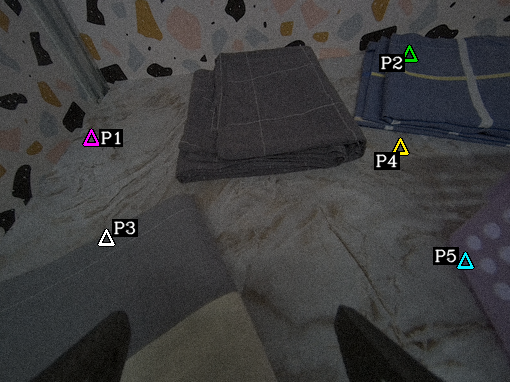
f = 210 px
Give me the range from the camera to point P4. I'd estimate 24 centimeters.
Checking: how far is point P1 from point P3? approx 18 centimeters
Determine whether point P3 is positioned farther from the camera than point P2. no
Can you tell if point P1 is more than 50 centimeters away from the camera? no
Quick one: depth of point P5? Roughly 16 centimeters from the viewpoint.
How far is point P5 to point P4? I get 12 centimeters.
